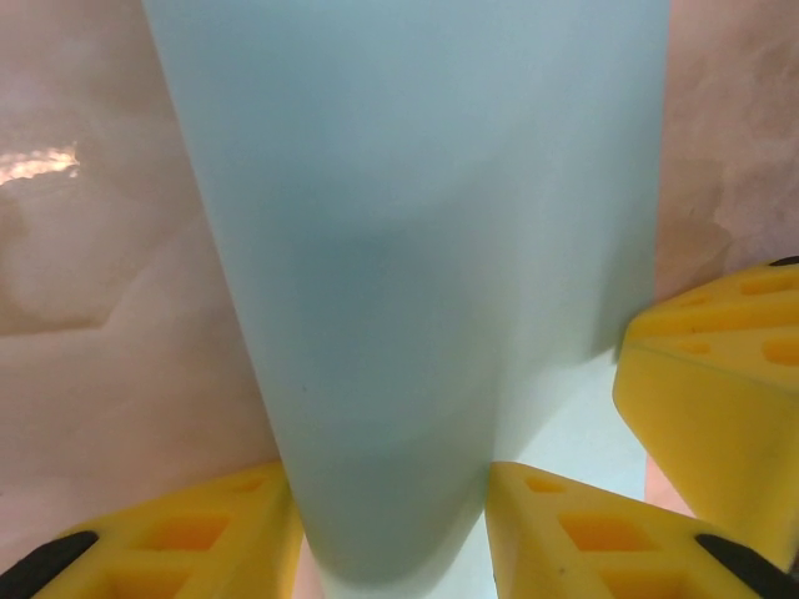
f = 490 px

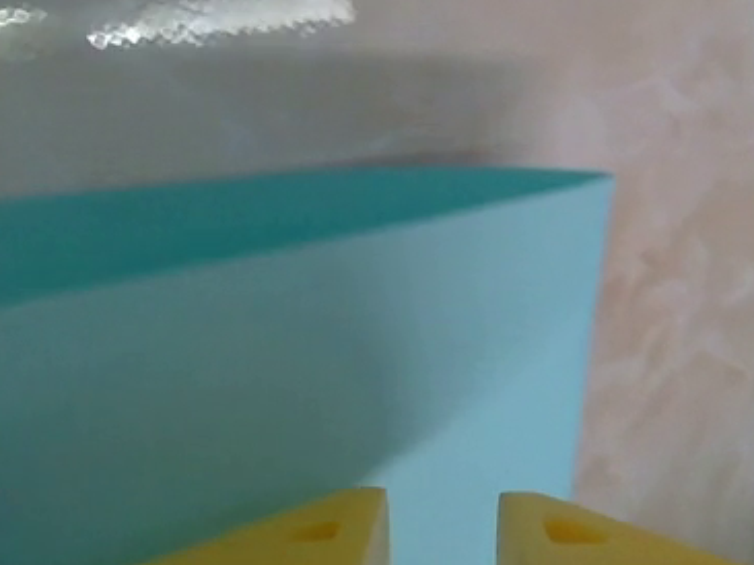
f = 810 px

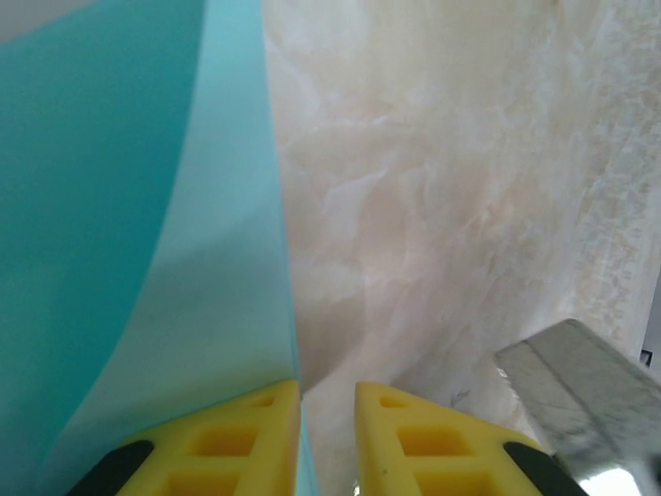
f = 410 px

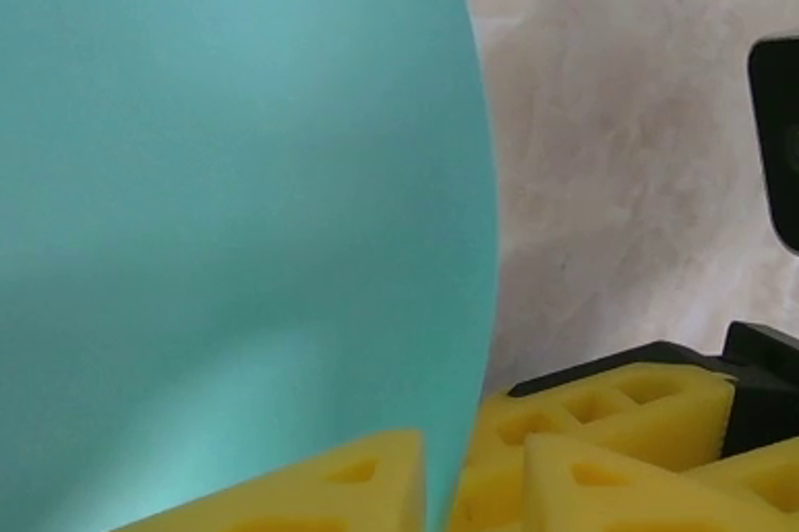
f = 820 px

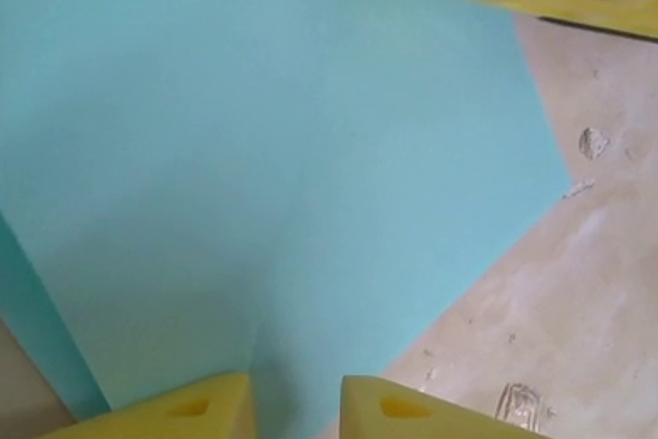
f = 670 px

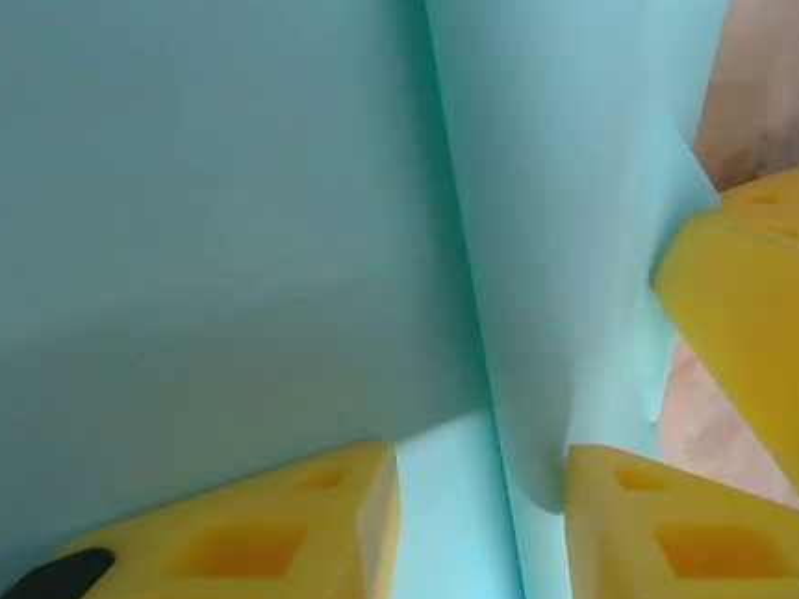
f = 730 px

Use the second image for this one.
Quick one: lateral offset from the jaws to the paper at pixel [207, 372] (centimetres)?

left: 2.5 centimetres

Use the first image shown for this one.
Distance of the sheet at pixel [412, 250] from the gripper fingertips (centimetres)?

4.5 centimetres

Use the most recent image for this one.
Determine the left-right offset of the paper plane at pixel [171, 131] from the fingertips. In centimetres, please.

left: 2.7 centimetres

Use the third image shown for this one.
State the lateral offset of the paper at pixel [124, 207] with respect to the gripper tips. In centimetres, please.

left: 3.1 centimetres

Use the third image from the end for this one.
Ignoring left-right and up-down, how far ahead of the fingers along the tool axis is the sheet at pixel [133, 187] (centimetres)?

1.4 centimetres

